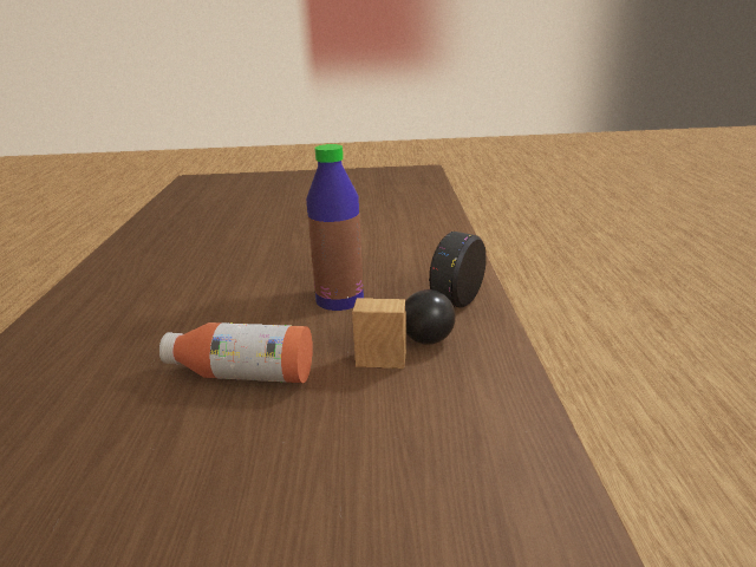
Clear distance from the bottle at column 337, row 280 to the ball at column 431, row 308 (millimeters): 84 mm
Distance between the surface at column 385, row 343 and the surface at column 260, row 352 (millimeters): 117 mm
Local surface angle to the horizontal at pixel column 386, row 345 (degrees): 90°
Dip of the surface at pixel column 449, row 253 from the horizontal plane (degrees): 42°
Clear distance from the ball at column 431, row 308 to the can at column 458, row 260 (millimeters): 23 mm
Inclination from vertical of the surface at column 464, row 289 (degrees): 0°
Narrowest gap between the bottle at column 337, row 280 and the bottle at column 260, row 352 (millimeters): 107 mm
